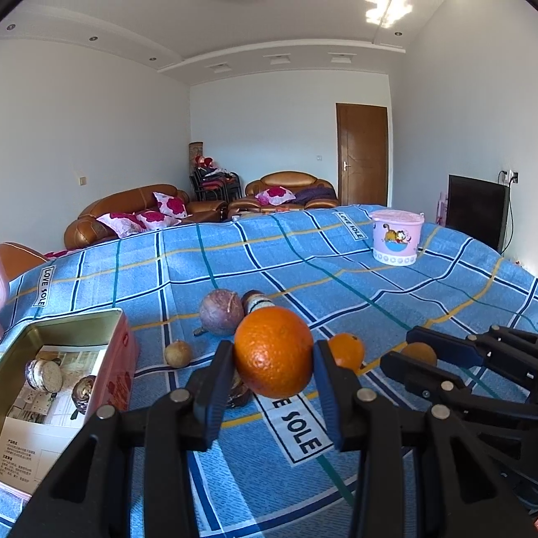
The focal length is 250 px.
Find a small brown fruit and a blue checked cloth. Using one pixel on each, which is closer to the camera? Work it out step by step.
Small brown fruit: at (178, 354), depth ≈ 20.4 cm
Blue checked cloth: at (316, 267), depth ≈ 39.2 cm
Comparison: 20.4 < 39.2
Answer: small brown fruit
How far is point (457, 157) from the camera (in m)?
1.868
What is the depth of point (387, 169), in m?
3.735
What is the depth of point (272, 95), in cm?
344.7
